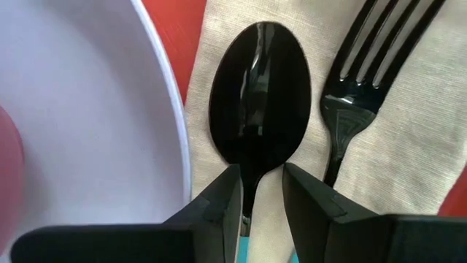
Aiming the tool tip at the plate @ (91,101) without moving forward requires 8.4 cm to the left and 2.8 cm up.
Aiming the tool tip at the beige napkin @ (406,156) without moving forward requires 6.4 cm to the right and 1.0 cm up.
Aiming the tool tip at the black fork without moving forward requires 4.0 cm to the right and 3.4 cm up.
Distance from the claw tips to the spoon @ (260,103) is estimated at 3.2 cm.
In this image, the depth of the black fork is roughly 10.2 cm.
